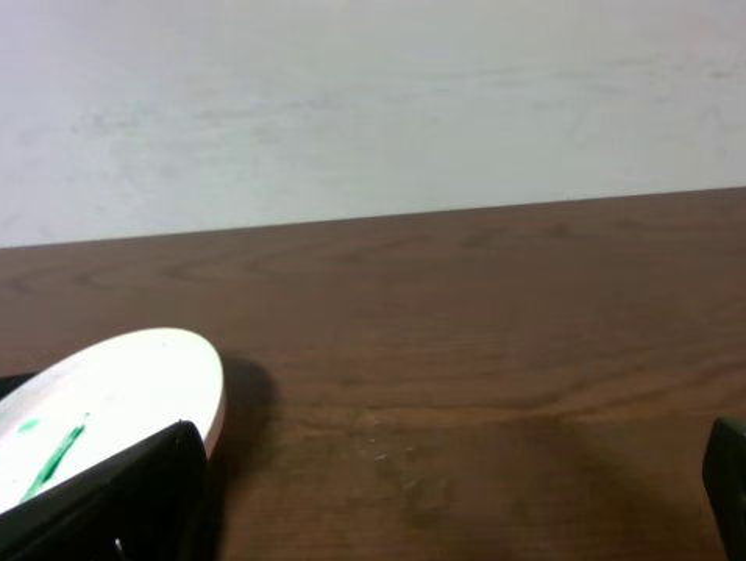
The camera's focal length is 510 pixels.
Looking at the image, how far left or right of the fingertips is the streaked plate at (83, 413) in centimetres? 24.4cm left.
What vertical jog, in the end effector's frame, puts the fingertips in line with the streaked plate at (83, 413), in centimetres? 15.0cm down.
